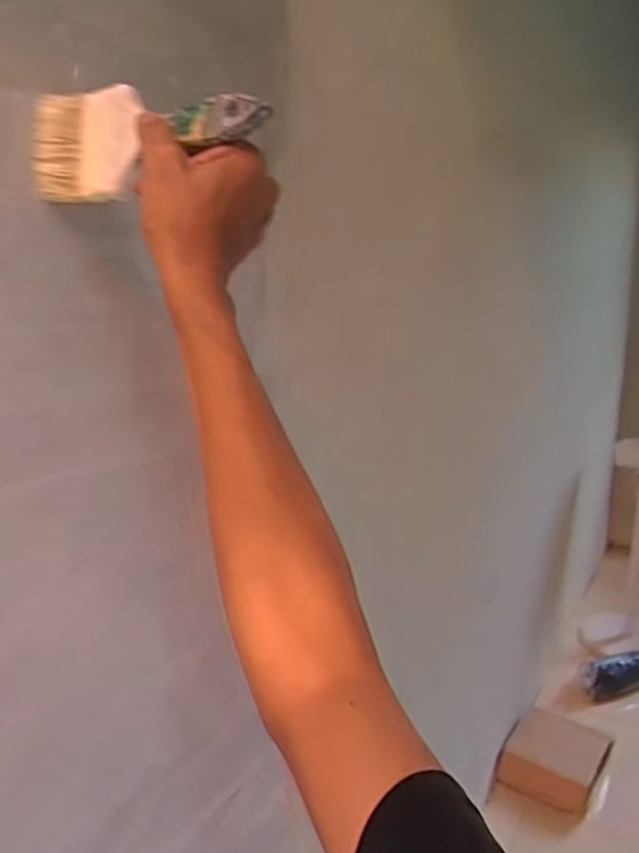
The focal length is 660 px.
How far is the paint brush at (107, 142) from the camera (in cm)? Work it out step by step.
Edges: (31, 152), (272, 114)
Actual span across the view ≈ 15.6 cm
Span in the image = √((272 − 31)² + (152 − 114)²) = 244 px
Distance from the camera = focal length × actual span ÷ span in the image = 660 × 15.6 ÷ 244 = 42.2 cm
